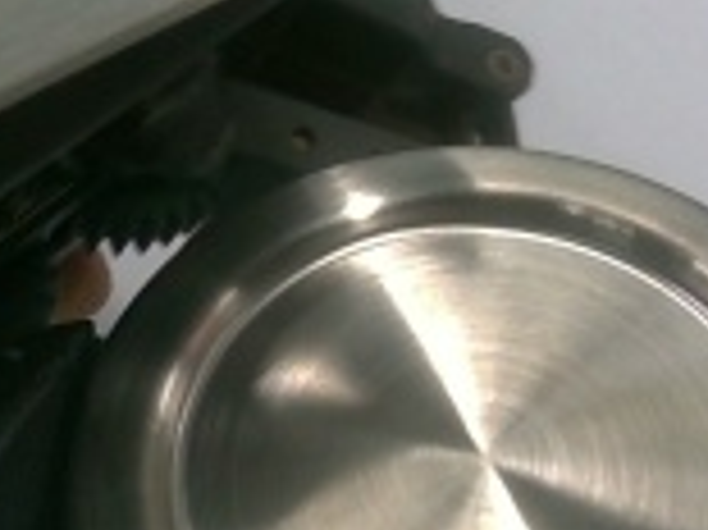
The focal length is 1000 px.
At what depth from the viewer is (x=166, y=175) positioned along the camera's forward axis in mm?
111

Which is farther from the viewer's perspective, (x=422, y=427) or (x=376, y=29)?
(x=376, y=29)

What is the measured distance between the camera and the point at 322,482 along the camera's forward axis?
7.5cm

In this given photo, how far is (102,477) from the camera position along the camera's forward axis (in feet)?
0.248

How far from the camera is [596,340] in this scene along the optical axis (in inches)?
3.22

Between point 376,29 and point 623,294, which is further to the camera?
point 376,29

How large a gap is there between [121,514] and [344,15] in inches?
2.99

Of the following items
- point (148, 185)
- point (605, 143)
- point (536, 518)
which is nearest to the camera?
point (536, 518)

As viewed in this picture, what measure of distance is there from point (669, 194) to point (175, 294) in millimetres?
45

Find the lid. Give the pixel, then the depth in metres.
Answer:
(491, 482), 0.075 metres

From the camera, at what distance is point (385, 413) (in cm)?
7.8

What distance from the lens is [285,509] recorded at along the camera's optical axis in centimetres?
7.4

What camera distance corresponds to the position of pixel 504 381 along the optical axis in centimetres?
7.9

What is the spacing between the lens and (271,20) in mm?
131

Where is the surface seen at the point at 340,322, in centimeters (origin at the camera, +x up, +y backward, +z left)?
(-0.5, -8.2, 0.1)

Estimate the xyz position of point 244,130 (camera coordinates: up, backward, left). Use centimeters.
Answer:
(1.6, -11.7, 1.3)
